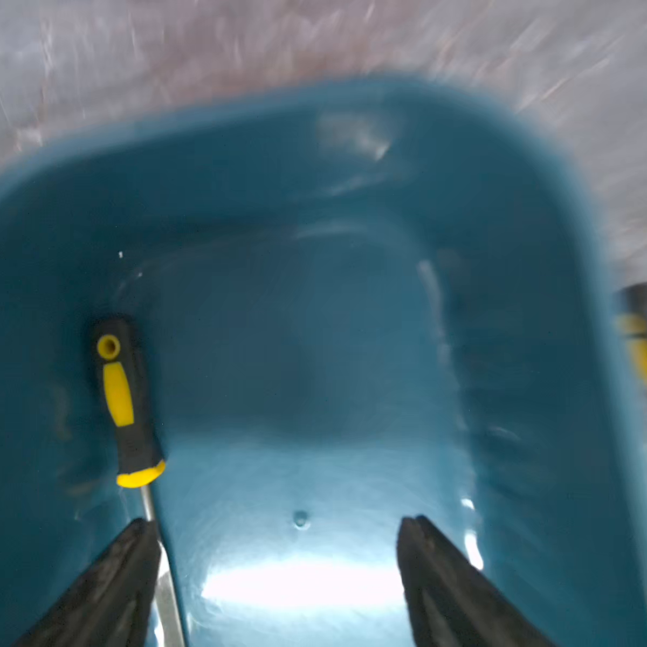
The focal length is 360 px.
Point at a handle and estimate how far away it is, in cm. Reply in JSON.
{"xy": [114, 340], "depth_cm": 13.4}
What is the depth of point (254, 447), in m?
0.15
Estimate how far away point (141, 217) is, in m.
0.13
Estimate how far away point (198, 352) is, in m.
0.15
